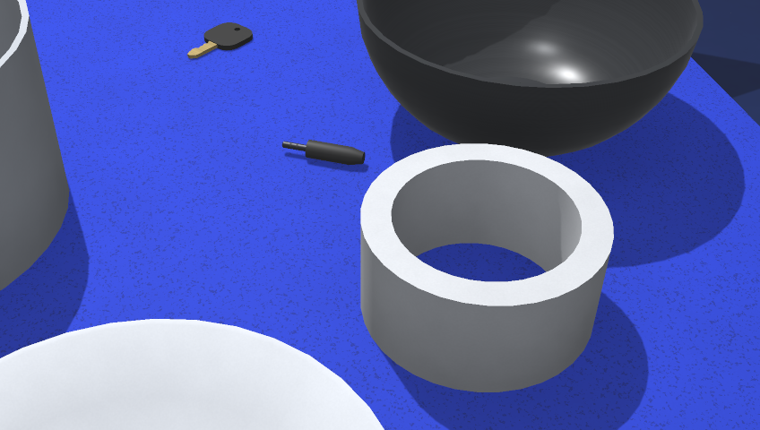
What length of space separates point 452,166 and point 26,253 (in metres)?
0.192

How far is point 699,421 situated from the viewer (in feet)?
1.125

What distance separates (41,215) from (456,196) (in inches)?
7.34

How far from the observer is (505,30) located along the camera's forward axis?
539mm

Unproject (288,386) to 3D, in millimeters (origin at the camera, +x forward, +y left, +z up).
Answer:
(331, 34, -63)

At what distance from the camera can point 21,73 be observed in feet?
1.218

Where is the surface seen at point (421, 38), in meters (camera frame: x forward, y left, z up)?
(0.521, -0.024, 0.102)

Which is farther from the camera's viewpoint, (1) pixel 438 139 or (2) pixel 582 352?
(1) pixel 438 139

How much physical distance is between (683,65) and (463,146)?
0.386ft

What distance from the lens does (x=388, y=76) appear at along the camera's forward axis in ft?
1.435

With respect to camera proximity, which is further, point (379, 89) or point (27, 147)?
point (379, 89)

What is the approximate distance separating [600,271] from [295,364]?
4.72 inches

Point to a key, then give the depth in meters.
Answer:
(223, 38), 0.561 meters

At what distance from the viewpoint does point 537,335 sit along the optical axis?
1.102 feet

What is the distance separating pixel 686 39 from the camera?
453 mm

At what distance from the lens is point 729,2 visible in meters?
2.609

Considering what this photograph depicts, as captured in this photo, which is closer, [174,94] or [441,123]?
[441,123]

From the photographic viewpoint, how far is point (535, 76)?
0.527m
